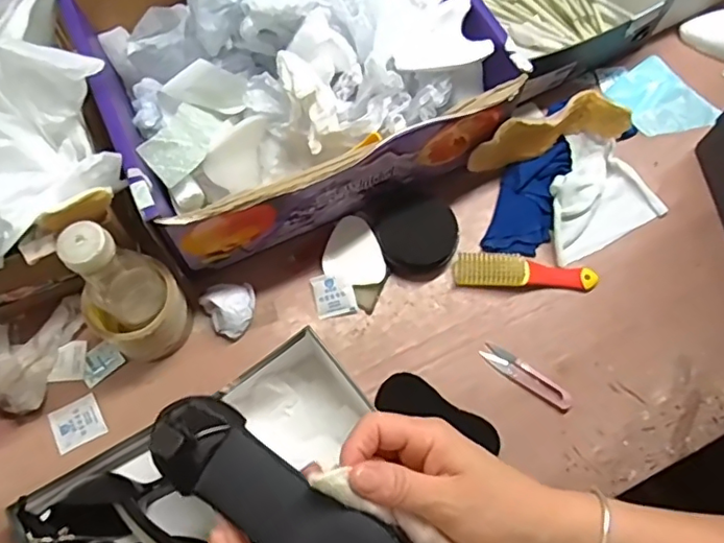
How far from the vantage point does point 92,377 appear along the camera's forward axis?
62.4 cm

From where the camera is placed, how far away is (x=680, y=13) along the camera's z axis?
797 mm

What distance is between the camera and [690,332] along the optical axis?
2.178ft

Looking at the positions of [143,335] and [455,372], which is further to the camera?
[455,372]

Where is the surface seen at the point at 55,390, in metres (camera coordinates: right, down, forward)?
(-0.314, 0.122, 0.617)

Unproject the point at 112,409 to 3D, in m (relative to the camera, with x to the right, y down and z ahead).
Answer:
(-0.256, 0.141, 0.614)

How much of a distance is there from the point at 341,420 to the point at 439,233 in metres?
0.23

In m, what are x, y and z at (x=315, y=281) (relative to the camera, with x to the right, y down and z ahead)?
(-0.051, 0.011, 0.665)

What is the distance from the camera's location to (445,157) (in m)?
0.67

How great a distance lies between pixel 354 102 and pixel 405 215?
13.5cm

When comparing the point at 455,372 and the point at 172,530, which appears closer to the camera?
the point at 172,530

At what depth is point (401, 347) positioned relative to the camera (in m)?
0.65

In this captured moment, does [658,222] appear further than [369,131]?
Yes

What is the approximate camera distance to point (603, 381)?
25.01 inches

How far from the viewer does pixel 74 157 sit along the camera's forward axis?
57.2 centimetres

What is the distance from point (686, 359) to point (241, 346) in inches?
19.00

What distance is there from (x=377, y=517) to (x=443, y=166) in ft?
1.46

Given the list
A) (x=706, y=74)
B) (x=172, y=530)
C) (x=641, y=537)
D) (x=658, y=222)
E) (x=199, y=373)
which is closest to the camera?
(x=641, y=537)

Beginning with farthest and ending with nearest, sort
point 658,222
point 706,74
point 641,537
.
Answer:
point 706,74 > point 658,222 > point 641,537

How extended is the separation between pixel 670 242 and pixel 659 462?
25.2 cm

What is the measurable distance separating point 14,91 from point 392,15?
0.39 metres

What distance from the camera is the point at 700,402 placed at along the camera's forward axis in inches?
24.55

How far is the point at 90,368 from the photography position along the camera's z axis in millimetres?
627
